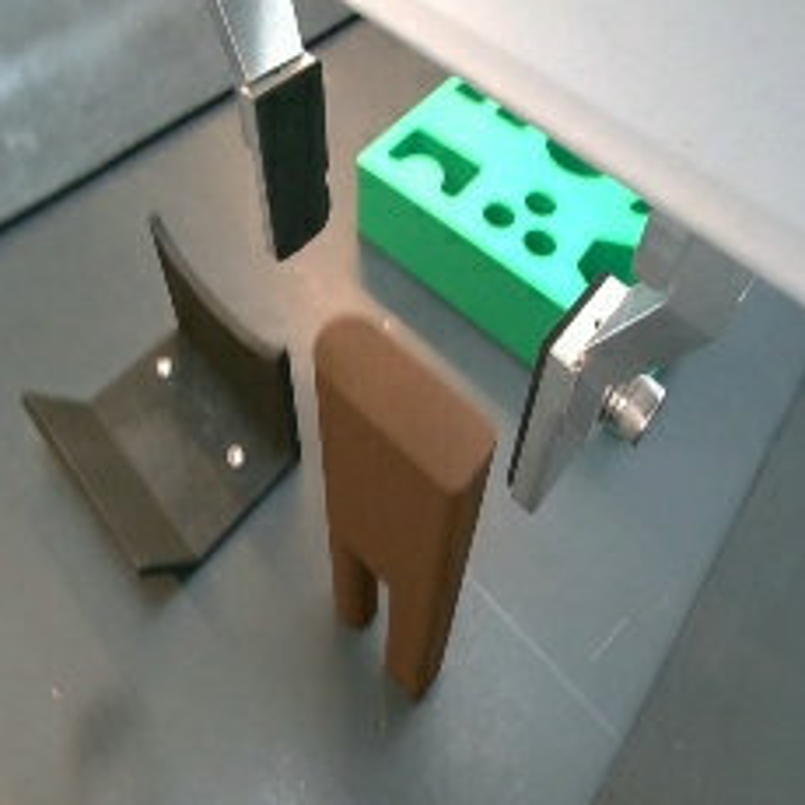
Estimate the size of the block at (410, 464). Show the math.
Actual size: about 13.7 cm
Opposite edges: (400, 340), (428, 686)
Size in the image = sqrt((428 - 400)^2 + (686 - 340)^2) = 347 px
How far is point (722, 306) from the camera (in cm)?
8.1
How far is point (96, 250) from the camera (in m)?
0.418
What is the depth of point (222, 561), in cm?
30.5
